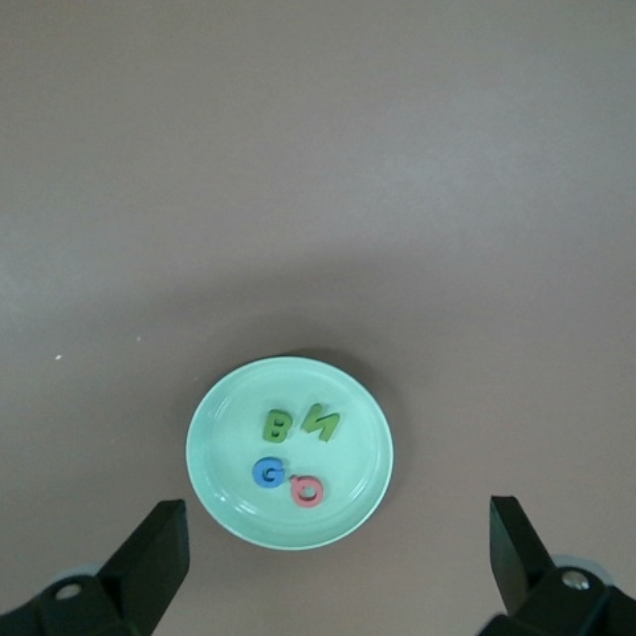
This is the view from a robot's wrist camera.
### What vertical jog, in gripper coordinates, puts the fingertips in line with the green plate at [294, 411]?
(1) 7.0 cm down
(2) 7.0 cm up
(1)

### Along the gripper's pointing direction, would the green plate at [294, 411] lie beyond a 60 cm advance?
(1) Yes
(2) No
(2)

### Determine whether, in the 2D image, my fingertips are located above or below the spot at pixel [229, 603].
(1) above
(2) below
(1)

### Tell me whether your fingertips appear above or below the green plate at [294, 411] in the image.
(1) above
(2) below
(2)

